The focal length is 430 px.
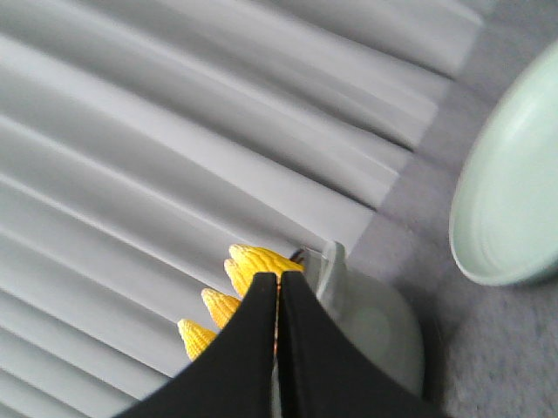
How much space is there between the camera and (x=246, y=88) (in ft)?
2.478

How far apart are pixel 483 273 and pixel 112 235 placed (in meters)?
0.799

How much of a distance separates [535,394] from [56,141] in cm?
86.1

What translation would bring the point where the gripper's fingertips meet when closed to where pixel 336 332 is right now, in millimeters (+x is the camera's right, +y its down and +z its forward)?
(11, -3, -35)

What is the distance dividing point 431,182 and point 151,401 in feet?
1.844

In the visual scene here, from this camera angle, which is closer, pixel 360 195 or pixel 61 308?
pixel 360 195

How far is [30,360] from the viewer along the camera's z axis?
108.8cm

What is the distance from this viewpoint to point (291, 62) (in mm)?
732

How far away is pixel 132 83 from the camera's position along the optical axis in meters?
0.768

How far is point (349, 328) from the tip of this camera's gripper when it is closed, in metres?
0.242

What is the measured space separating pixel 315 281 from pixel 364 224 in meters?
0.471

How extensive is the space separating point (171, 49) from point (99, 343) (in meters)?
0.715

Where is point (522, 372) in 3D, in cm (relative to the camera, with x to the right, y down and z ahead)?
(15.2, 11.0, 27.0)

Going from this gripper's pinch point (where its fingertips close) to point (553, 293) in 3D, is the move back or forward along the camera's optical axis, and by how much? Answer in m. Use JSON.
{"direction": "forward", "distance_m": 0.156}

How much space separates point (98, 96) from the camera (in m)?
0.791

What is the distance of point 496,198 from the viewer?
378 millimetres

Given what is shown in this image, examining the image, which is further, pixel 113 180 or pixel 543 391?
pixel 113 180

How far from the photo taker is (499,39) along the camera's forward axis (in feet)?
1.879

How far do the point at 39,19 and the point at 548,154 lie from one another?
0.800 m

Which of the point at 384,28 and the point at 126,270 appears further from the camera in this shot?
the point at 126,270

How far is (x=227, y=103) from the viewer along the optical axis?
77.6 centimetres

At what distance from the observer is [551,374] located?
0.248 m

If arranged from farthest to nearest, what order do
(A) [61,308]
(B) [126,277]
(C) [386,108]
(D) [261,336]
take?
(A) [61,308]
(B) [126,277]
(C) [386,108]
(D) [261,336]

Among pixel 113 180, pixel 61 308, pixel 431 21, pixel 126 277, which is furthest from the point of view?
pixel 61 308

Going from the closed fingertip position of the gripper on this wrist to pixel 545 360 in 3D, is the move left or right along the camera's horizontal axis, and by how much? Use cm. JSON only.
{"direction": "right", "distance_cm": 15.8}

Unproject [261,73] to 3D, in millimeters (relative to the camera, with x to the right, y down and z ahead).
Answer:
(-29, -207, 730)

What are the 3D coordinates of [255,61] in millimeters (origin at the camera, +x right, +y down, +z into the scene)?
(-38, -228, 732)
